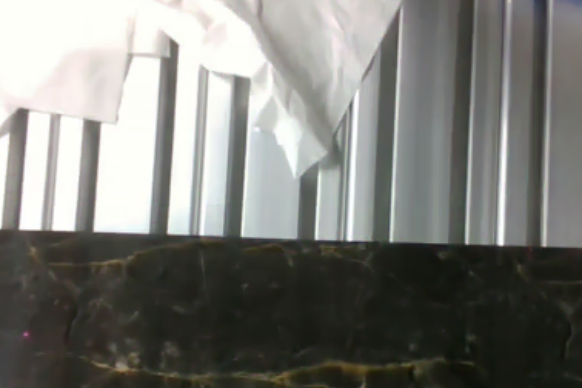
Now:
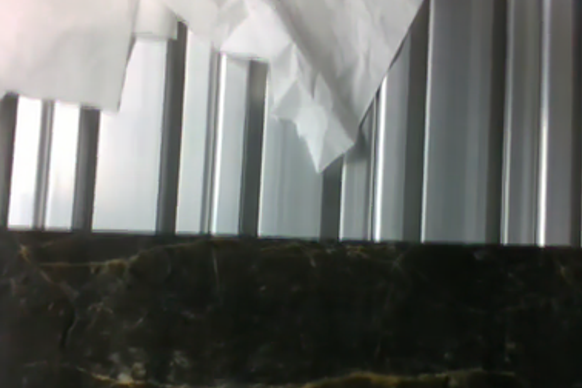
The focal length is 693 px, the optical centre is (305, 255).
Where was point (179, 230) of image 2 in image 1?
[170, 232]
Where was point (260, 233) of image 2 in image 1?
[244, 234]
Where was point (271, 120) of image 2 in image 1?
[253, 131]
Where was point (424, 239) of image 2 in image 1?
[392, 239]
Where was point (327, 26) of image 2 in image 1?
[304, 46]
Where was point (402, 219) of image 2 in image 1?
[372, 221]
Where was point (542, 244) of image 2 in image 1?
[502, 244]
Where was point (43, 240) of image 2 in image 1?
[51, 242]
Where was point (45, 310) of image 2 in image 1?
[51, 304]
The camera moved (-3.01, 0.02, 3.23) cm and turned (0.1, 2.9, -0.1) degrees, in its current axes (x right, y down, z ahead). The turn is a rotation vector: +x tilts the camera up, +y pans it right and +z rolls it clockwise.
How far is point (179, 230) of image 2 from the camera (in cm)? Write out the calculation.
Same point in image 1: (170, 232)
Lens distortion: small
Without the rotation = (170, 232) rotated by (-0.1, -2.9, 0.1) degrees = (133, 233)
Disparity in x = 133 - 179 = -46 px
Pixels from centre = 133 - 305 = -172 px
Depth = (focal length * move right - pixels from centre * move ahead) / disparity = (693 * (-3.01) - (-172) * 3.23) / (-46) = (-2085.93 - (-555.56)) / (-46) = -1530.37 / (-46) = 33.3 cm
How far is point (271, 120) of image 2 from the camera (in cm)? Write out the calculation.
Same point in image 1: (253, 131)
Lens distortion: small
Without the rotation = (253, 131) rotated by (-0.1, -2.9, 0.1) degrees = (218, 131)
Disparity in x = 218 - 271 = -53 px
Pixels from centre = 218 - 305 = -87 px
Depth = (focal length * move right - pixels from centre * move ahead) / disparity = (693 * (-3.01) - (-87) * 3.23) / (-53) = (-2085.93 - (-281.01)) / (-53) = -1804.92 / (-53) = 34.1 cm
